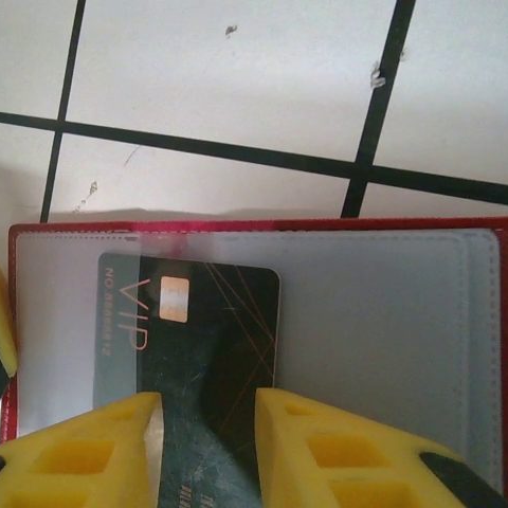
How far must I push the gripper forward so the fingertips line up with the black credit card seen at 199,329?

About 2.0 centimetres

